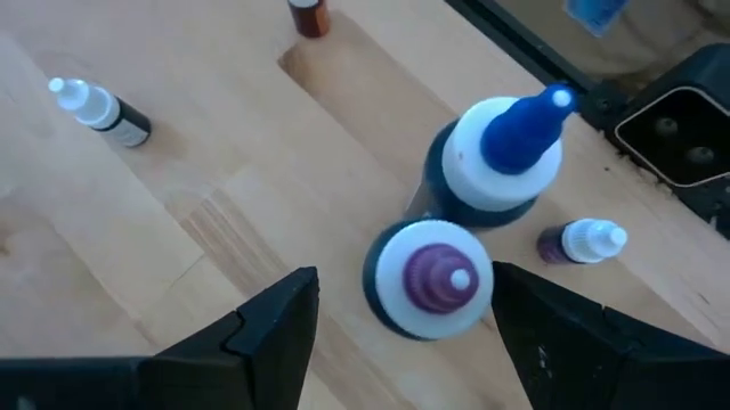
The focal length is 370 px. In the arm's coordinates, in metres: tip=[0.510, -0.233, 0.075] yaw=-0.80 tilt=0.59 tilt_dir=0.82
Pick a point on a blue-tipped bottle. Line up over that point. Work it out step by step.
Blue-tipped bottle: at (502, 154)
Where the gripper would land: (402, 274)
Error right in the image: about 0.019 m
Error up in the image: about 0.021 m
Image right, in the arm's axes = (cos(yaw), sin(yaw)) = (cos(-0.80), sin(-0.80)) = (0.697, -0.717)
Image up, in the arm's axes = (-sin(yaw), cos(yaw)) = (0.717, 0.697)
Move = error right * image right + error up * image up = 0.019 * (0.697, -0.717) + 0.021 * (0.717, 0.697) = (0.028, 0.001) m
Target = tip + move = (0.510, -0.233) + (0.028, 0.001) = (0.538, -0.232) m
Length of the move = sqrt(0.028^2 + 0.001^2) = 0.028 m
Lined up before the move (within 0.02 m)? 0.028 >= 0.02, so no
